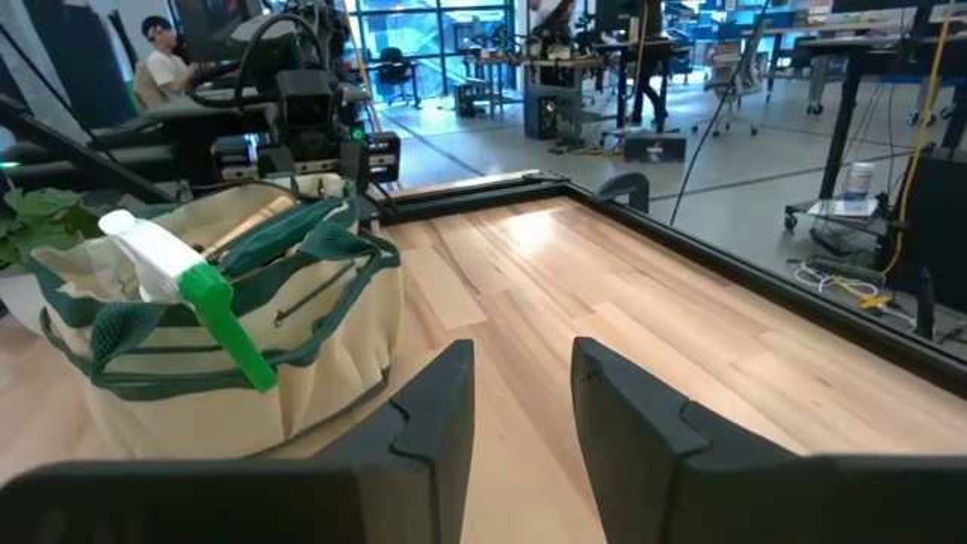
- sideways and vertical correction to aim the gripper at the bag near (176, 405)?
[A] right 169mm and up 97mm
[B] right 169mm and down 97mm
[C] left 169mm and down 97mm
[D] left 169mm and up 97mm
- [C]
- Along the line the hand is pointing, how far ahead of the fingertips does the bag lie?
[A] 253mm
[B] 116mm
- [B]
